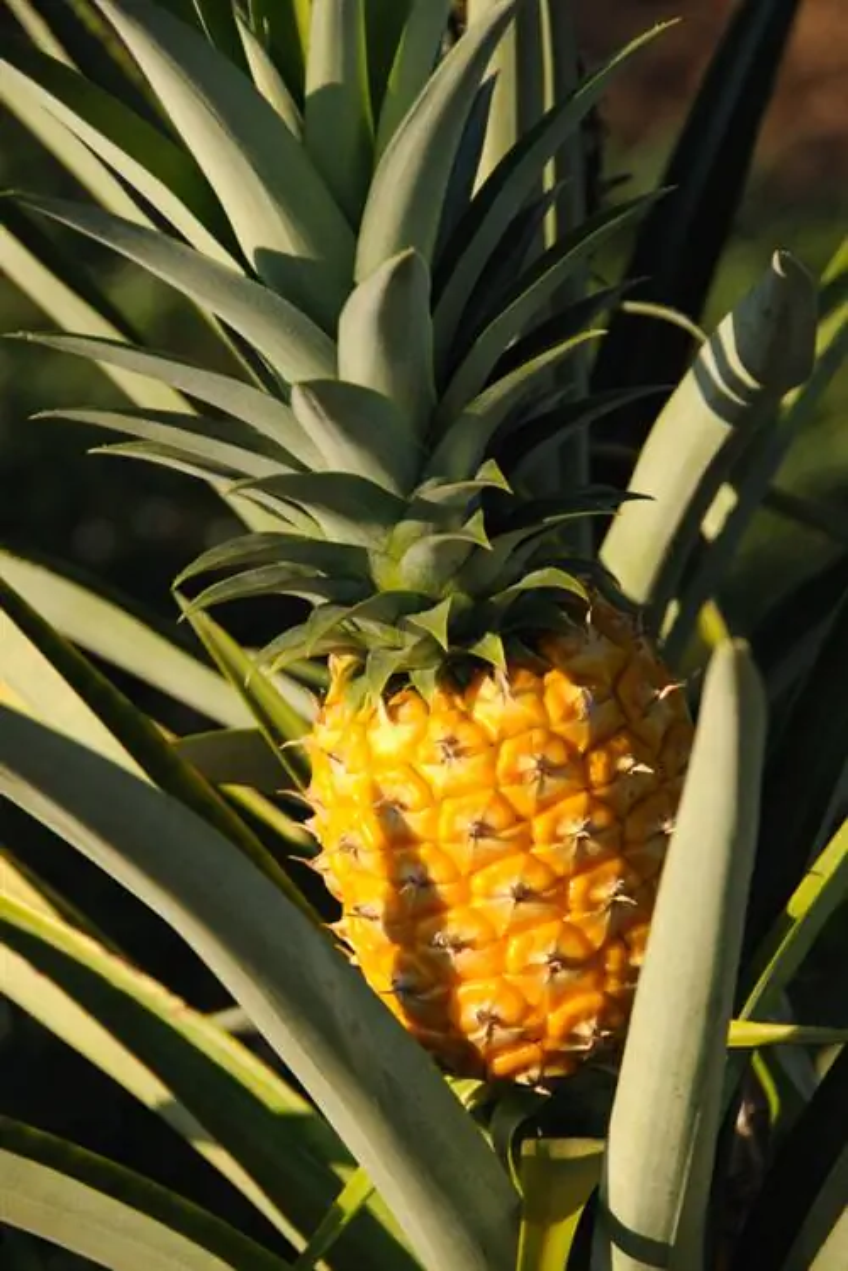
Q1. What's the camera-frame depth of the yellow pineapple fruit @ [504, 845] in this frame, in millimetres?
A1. 747 mm

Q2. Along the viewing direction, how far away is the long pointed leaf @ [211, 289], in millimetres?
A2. 713 mm

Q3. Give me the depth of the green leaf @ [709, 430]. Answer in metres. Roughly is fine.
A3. 0.78 m

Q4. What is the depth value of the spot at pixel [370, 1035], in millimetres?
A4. 618 mm

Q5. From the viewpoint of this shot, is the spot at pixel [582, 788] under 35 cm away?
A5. No

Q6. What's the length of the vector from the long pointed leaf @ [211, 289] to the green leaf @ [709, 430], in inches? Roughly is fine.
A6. 7 in

